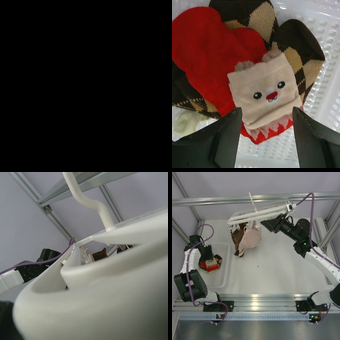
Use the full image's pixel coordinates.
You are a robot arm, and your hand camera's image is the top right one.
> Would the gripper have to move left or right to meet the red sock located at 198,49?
left
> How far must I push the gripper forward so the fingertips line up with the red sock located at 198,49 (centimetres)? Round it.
5
